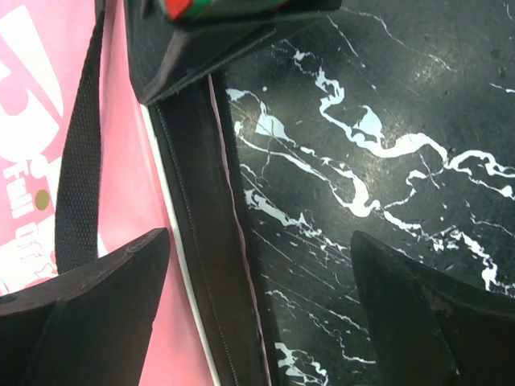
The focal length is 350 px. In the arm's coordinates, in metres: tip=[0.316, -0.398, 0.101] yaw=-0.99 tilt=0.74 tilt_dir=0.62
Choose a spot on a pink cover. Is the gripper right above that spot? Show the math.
Pink cover: at (8, 44)
Where the gripper would land: (265, 206)
Error right in the image ≈ -0.151 m
Error up in the image ≈ 0.097 m
Image right, in the arm's axes = (cos(yaw), sin(yaw)) = (cos(-0.99), sin(-0.99)) = (0.549, -0.836)
Image up, in the arm's axes = (-sin(yaw), cos(yaw)) = (0.836, 0.549)
Move = error right × image right + error up × image up = -0.151 × (0.549, -0.836) + 0.097 × (0.836, 0.549) = (-0.002, 0.179) m
Target = tip + move = (0.316, -0.398) + (-0.002, 0.179) = (0.314, -0.219) m
Distance to move = √((-0.002)² + 0.179²) = 0.179 m
Lined up (within 0.02 m)? 0.179 ≥ 0.02, so no
